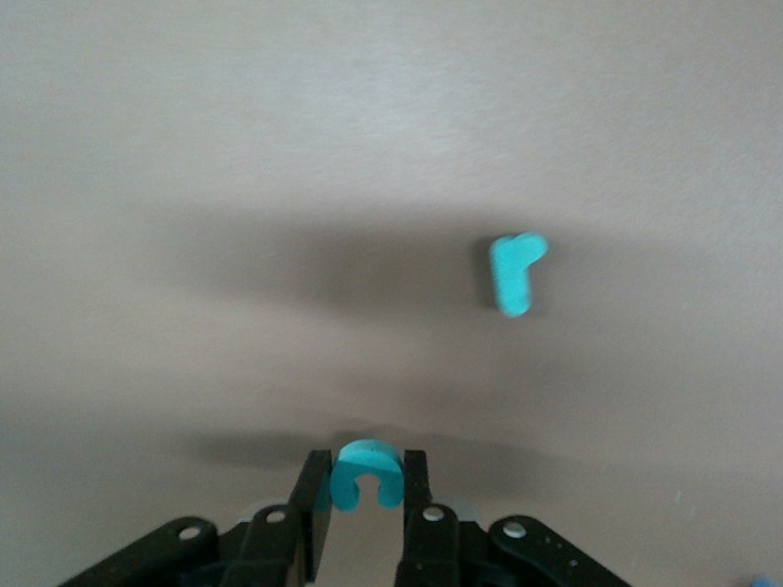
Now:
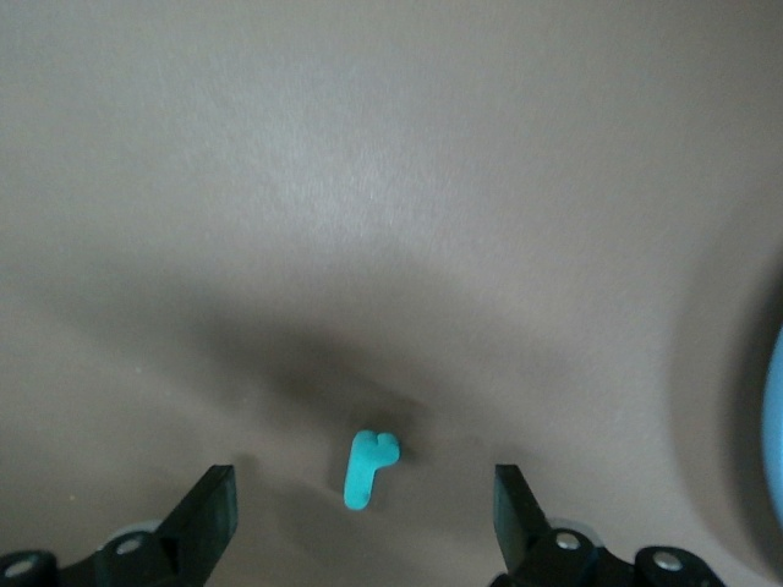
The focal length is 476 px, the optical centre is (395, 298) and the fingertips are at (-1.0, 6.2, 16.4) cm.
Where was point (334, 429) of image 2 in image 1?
[466, 260]
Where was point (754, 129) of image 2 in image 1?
out of view
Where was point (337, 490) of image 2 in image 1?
[492, 306]
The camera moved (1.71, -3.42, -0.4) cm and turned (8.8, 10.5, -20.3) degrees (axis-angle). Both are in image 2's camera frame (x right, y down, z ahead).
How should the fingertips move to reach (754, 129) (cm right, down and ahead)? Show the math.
Match in image 1: out of view, so can't triangulate
Depth by eye ~ 17.0 cm
Right of the camera ~ 13.0 cm
Down from the camera ~ -6.1 cm
Offset = (right, down, depth) - fingertips = (13.0, -6.1, 17.0) - (-1.0, 6.2, 16.4) = (14.0, -12.3, 0.6) cm
Would the fingertips close on that exact spot? no
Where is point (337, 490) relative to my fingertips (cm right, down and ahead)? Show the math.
Match in image 1: (492, 306)
Lens distortion: small
With the camera's turn undone = (492, 306) rotated by (-8.8, -10.5, 20.3) degrees = (384, 396)
Shift in y = 396 - 490 = -94 px
Pixels from centre = 396 - 298 = 98 px
Depth = (focal length * move down - pixels from centre * move ahead) / shift = (476 * (-3.42) - 98 * (-0.4)) / (-94) = (-1627.92 - (-39.2)) / (-94) = -1588.72 / (-94) = 16.9 cm
Right of the camera = (x - centre x) * depth / focal length = (337 - 395) * 16.9 / 476 = -2.1 cm
Down from the camera = (y - centre y) * depth / focal length = (490 - 298) * 16.9 / 476 = 6.8 cm
Offset = (right, down, depth) - fingertips = (-2.1, 6.8, 16.9) - (-1.0, 6.2, 16.4) = (-1.1, 0.6, 0.5) cm
Would the fingertips close on that exact spot? yes
